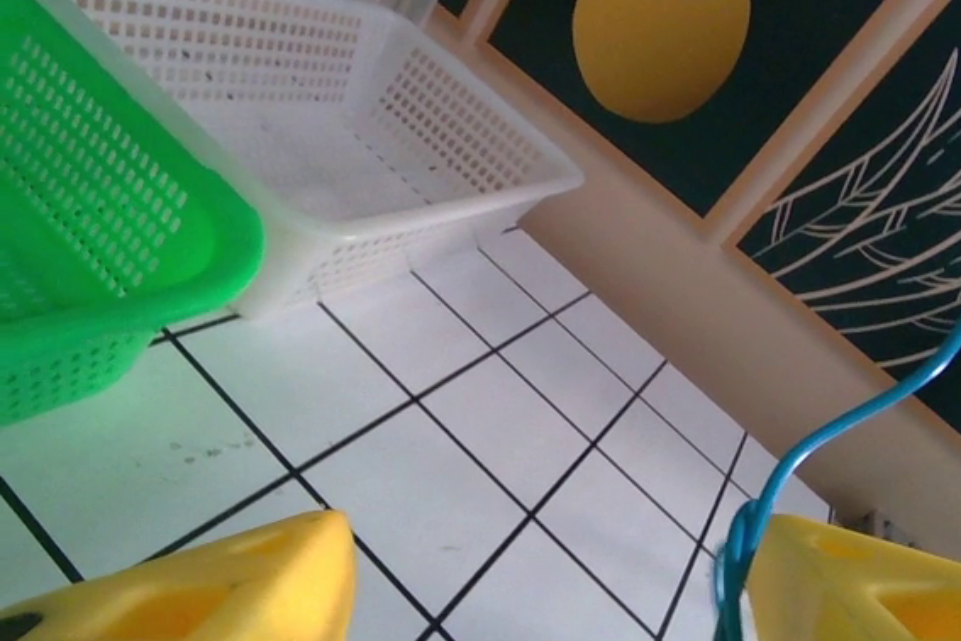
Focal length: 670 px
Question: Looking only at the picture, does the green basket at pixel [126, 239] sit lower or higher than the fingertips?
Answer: higher

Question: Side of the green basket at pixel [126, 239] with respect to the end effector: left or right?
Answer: left

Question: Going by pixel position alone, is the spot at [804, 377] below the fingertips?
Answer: no

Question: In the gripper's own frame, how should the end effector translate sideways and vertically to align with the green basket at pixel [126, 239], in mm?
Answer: 202 millimeters to the left; 44 millimeters down

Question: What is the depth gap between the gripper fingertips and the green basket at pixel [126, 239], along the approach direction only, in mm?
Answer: 231 millimeters

